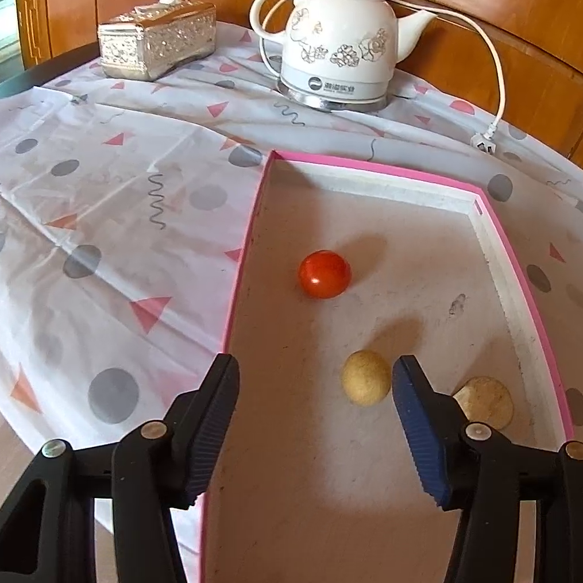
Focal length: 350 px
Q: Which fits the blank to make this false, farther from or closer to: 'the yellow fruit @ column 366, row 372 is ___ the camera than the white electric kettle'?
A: farther from
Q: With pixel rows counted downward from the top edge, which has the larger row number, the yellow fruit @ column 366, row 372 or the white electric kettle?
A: the yellow fruit
